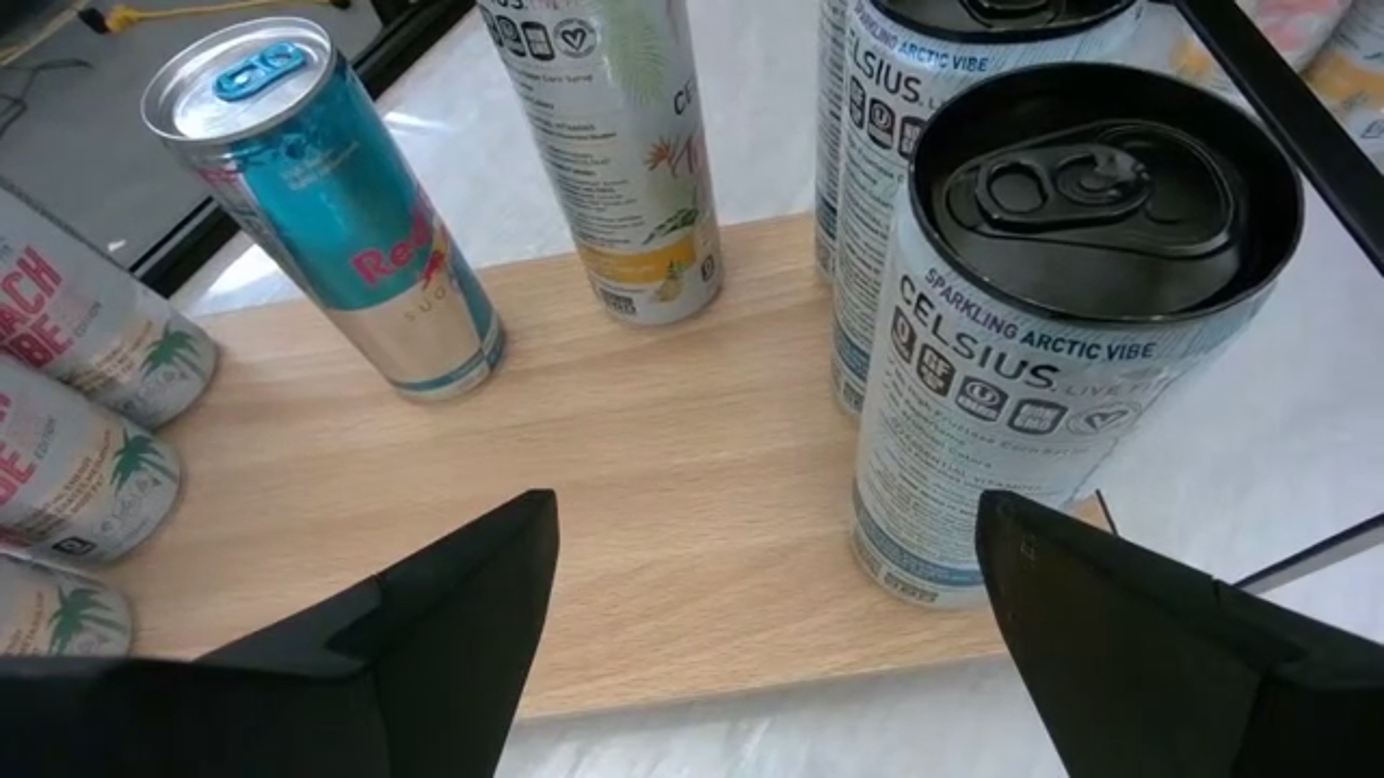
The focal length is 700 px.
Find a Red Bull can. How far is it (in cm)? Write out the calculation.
Location: (325, 206)
Edges: (279, 264), (400, 150)
Span in the image = √((400 − 279)² + (264 − 150)²) = 166 px
True span ≈ 5.1 cm
Distance from the camera = focal length × true span ÷ span in the image = 700 × 5.1 ÷ 166 = 21.5 cm
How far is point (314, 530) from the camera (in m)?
0.265
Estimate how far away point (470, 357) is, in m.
0.276
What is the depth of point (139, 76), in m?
2.203
